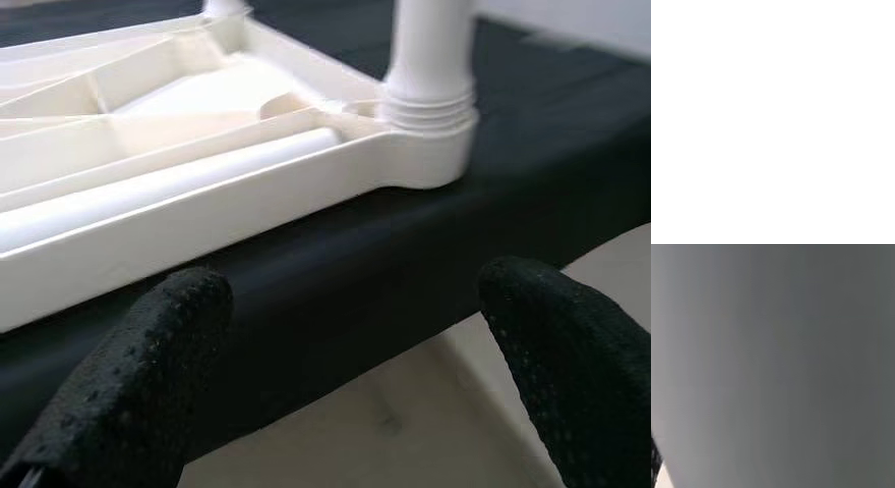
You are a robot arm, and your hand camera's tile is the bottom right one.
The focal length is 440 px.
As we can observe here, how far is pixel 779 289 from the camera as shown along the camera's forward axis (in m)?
0.046

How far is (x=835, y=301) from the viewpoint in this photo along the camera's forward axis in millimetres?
47

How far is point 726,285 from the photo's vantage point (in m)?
0.047

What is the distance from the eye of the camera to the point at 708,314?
0.160 feet

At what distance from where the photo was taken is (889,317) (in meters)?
0.048

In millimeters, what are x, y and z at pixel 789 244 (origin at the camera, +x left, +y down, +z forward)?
(-2, -12, 45)

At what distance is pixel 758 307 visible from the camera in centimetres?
4.7

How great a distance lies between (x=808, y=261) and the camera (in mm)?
45

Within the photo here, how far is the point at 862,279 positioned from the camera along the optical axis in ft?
0.153

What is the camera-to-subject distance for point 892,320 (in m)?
0.049
